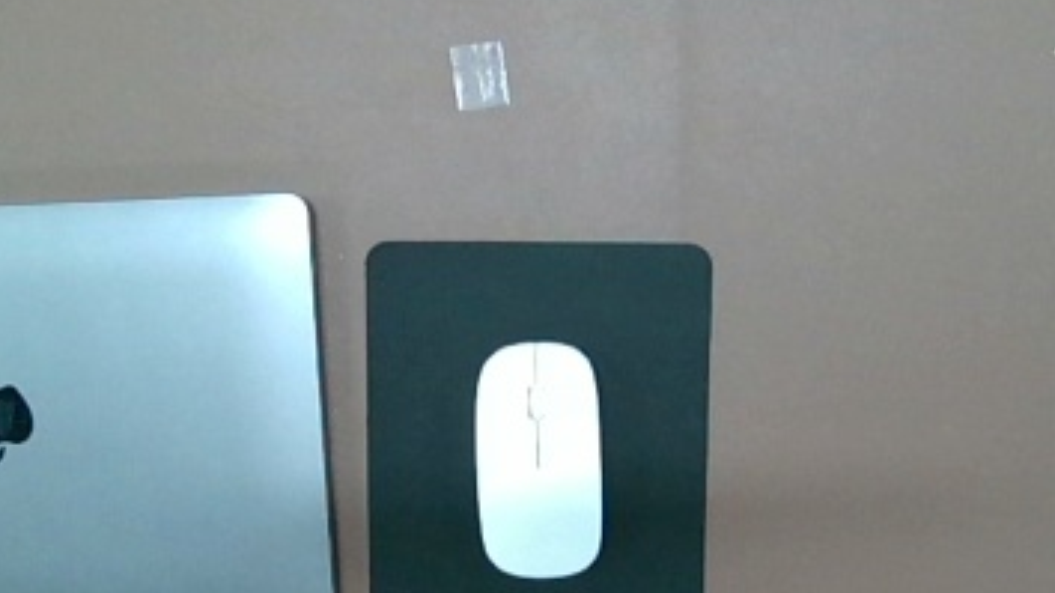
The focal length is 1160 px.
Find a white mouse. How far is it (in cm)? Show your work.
Location: (537, 397)
Edges: (533, 344), (542, 576)
Size in the image = √((542 − 533)² + (576 − 344)²) = 232 px
Physical size ≈ 10.9 cm
Distance from the camera = focal length × physical size / size in the image = 1160 × 10.9 / 232 = 54.5 cm
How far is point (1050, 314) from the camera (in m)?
0.541
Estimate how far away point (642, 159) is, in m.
0.536
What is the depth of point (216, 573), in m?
0.557
